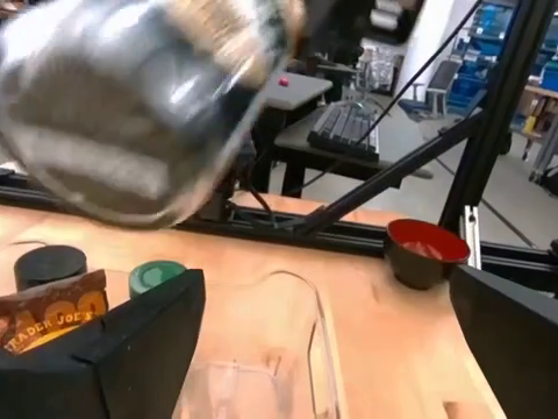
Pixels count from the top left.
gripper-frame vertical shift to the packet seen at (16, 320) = Down: 82 mm.
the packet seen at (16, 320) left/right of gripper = Left.
